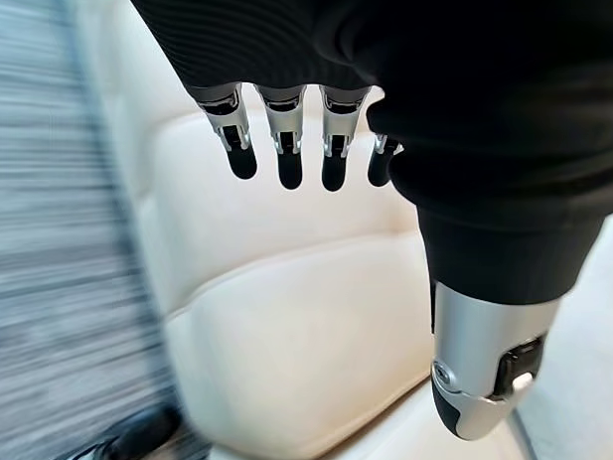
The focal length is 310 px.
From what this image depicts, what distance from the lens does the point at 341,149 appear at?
17.7cm

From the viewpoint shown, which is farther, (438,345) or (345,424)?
(345,424)

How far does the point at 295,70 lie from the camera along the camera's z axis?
3.58 inches

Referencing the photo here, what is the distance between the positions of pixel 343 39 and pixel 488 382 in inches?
3.34

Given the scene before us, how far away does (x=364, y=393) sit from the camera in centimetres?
29.9

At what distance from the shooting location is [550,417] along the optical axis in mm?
415

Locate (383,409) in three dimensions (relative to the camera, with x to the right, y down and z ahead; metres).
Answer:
(0.077, 0.182, 0.305)

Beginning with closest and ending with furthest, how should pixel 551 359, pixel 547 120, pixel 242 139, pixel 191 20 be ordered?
pixel 547 120, pixel 191 20, pixel 242 139, pixel 551 359

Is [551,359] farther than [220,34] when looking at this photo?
Yes

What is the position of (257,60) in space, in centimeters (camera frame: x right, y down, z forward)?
(-1.3, -4.6, 8.7)

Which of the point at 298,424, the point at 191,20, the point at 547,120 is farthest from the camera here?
the point at 298,424

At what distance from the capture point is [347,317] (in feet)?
1.049

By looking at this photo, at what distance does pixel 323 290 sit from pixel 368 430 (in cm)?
14.2

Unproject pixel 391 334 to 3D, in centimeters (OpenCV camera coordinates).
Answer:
(9.5, 11.7, 34.0)

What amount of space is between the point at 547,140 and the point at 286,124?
0.123m

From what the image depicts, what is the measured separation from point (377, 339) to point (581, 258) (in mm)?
296

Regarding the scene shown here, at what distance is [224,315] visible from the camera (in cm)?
28.5

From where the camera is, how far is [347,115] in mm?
145

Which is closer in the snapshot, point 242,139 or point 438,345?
point 438,345

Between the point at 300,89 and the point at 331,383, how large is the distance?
10.24 inches

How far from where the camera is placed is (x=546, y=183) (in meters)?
0.049

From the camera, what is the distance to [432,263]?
71 millimetres
